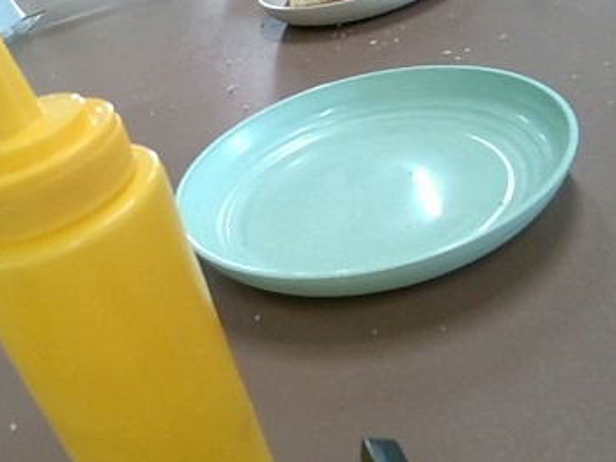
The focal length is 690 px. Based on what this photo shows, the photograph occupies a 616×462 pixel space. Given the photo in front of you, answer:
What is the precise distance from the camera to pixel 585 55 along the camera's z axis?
439 mm

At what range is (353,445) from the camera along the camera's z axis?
239 millimetres

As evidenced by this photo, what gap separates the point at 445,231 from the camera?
31.4 cm

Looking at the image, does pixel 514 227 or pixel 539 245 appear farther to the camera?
pixel 539 245

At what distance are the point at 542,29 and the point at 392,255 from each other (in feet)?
0.869

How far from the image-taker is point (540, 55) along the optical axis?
1.494 ft

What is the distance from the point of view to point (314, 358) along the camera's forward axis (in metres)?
0.277

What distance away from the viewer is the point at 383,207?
0.345 meters

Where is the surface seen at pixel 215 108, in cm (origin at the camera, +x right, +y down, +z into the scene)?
(-7.2, -9.5, 52.5)

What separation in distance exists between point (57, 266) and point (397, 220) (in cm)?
22.9

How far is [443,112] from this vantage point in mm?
402

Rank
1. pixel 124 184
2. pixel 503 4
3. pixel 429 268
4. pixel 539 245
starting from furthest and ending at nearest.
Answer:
pixel 503 4 → pixel 539 245 → pixel 429 268 → pixel 124 184

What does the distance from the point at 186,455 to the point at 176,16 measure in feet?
2.371

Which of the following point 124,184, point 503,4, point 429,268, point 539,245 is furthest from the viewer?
point 503,4

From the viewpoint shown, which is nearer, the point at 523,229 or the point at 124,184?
the point at 124,184

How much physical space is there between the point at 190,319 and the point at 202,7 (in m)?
0.715

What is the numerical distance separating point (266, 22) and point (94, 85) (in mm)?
184

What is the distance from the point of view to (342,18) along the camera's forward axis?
23.28 inches

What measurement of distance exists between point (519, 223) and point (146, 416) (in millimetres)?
186

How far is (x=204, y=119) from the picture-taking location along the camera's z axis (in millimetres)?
514

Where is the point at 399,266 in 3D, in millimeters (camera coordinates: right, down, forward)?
(33, 13, 267)

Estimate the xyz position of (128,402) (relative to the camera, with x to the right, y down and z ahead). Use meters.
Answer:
(-0.038, 0.036, 0.142)

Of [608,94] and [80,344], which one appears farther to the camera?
[608,94]
